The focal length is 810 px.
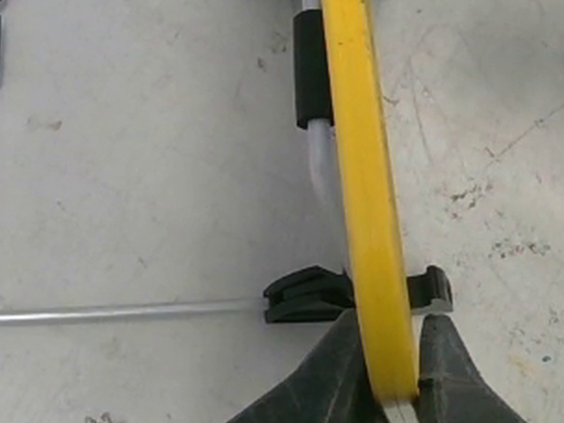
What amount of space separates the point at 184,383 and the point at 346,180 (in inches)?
8.02

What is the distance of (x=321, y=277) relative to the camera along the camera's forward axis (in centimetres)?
30.6

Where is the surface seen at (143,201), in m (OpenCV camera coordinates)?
(-0.049, -0.003, 0.313)

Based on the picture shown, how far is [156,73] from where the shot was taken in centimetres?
33.4

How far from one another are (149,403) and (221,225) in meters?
0.07

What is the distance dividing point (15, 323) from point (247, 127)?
11.4 centimetres

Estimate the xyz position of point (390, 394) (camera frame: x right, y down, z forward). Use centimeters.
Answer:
(1.4, 2.4, 10.4)

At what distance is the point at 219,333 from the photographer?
11.85 inches

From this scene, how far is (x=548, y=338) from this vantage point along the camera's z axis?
334 millimetres

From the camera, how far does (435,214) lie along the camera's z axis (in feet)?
1.12

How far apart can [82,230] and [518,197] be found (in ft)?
0.61

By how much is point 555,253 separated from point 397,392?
270mm

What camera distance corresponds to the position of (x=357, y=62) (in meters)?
0.11

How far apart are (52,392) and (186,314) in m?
0.05

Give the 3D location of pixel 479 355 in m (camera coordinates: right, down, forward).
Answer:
(0.082, 0.060, 0.323)

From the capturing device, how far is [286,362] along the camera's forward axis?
0.30m

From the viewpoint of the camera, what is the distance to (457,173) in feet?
1.16

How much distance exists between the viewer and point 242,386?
29.5cm
